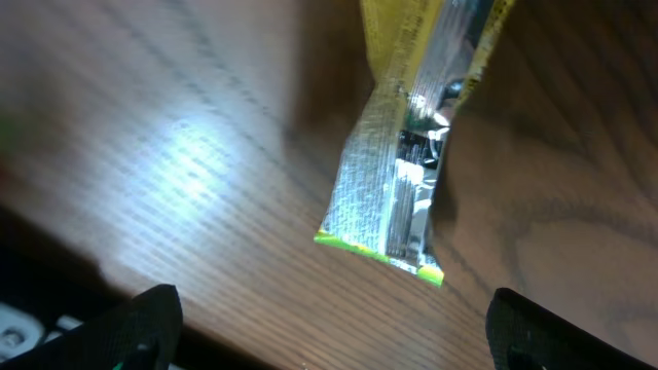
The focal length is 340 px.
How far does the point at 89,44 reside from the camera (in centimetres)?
12.2

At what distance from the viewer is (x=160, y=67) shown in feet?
0.412

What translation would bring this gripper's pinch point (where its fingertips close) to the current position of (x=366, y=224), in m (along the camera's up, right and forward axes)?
(0.019, 0.014, 0.030)

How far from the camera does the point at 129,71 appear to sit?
0.126 meters

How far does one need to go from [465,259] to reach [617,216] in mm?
74

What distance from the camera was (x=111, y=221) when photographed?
0.508 feet

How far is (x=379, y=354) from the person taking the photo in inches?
7.81

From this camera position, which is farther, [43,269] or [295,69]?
[43,269]

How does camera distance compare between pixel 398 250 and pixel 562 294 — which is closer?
pixel 398 250

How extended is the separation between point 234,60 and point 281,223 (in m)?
0.074

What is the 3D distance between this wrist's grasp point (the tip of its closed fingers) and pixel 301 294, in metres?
0.086

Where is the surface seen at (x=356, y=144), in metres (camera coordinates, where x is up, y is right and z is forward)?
(0.014, 0.008, 0.110)

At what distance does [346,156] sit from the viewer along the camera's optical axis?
115 millimetres

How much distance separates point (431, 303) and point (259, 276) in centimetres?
9.4

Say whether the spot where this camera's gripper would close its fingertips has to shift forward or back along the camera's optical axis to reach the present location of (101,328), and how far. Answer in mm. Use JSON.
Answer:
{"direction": "back", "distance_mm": 29}

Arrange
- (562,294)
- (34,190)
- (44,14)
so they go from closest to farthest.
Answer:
1. (44,14)
2. (34,190)
3. (562,294)

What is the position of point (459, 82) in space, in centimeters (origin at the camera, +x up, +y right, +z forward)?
(2.7, 3.3, 8.8)

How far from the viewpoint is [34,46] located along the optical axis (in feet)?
0.399

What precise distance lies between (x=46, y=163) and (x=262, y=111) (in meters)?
0.097

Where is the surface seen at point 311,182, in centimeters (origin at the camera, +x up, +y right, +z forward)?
(0.1, -0.9, 14.8)

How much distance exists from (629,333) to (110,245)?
0.291 metres

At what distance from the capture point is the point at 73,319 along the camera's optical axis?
158 mm

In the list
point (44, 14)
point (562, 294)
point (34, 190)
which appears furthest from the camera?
point (562, 294)

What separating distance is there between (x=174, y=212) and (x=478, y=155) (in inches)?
5.47

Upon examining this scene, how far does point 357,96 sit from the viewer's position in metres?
0.132

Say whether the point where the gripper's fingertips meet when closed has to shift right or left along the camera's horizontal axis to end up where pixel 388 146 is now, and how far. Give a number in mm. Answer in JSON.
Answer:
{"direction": "right", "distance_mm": 18}

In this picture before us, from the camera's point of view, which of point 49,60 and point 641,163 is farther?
point 641,163
